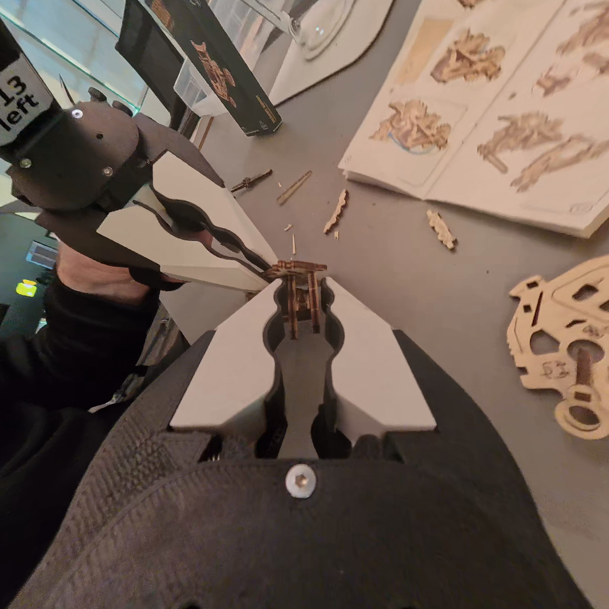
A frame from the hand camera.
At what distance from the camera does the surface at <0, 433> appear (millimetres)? 214 mm.
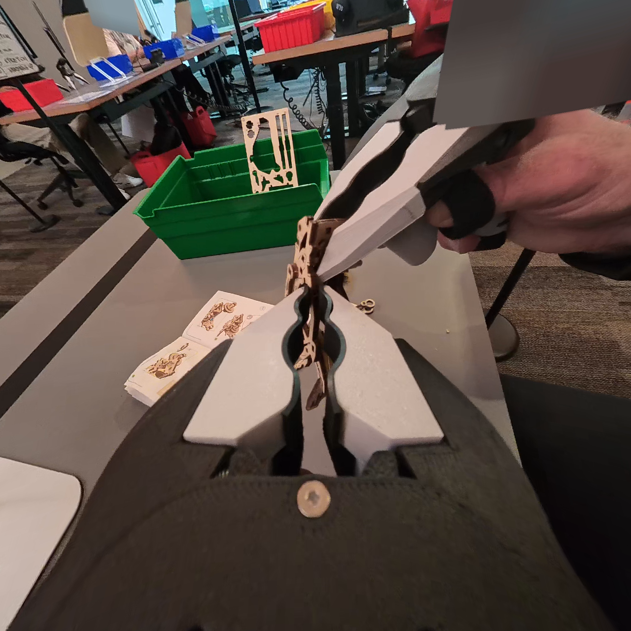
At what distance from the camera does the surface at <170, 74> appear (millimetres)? 2224 mm.
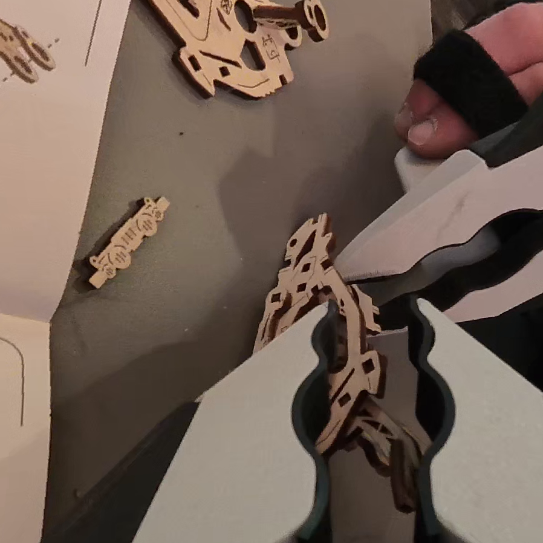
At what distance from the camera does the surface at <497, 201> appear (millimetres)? 156 mm.
